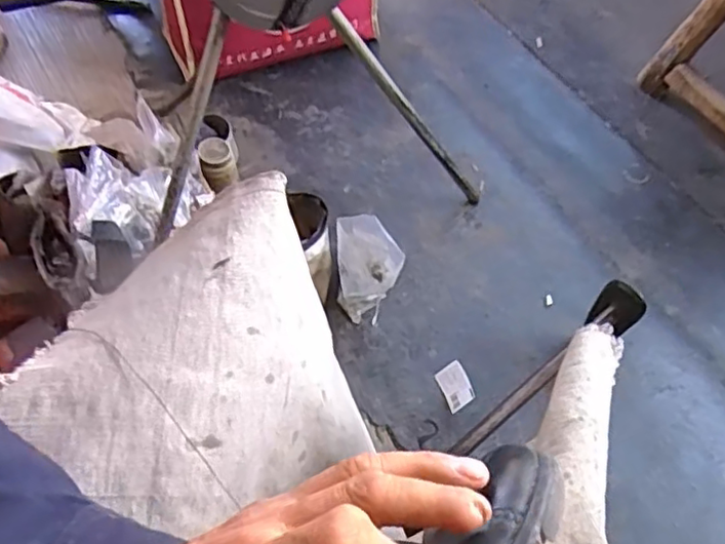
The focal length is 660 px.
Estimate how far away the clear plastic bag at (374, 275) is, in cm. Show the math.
Edge pixels: (354, 215), (358, 324)
Physical span: about 14.2 cm
Span in the image = sqrt((358 - 354)^2 + (324 - 215)^2) = 109 px
Distance from the camera = focal length * physical span / span in the image = 660 * 14.2 / 109 = 86.0 cm
